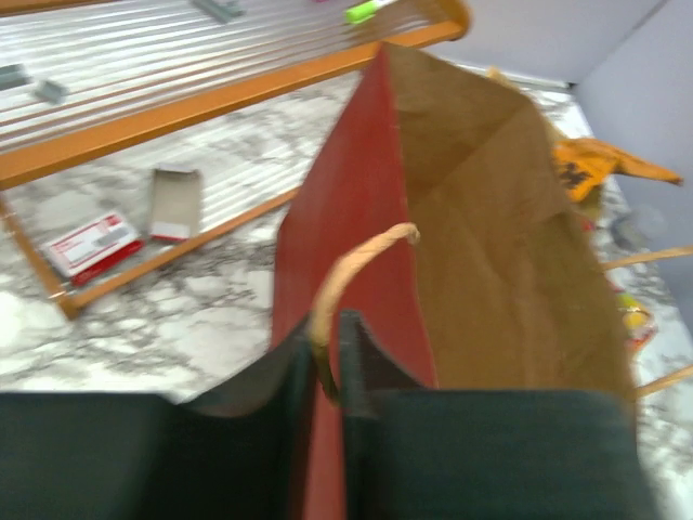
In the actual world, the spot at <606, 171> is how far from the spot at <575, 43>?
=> 360 mm
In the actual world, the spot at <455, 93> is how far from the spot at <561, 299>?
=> 140 mm
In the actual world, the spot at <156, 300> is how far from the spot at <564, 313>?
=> 343 mm
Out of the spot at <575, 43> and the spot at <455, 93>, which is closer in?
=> the spot at <455, 93>
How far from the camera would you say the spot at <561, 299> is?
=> 251 mm
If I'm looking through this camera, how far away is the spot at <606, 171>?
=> 533 mm
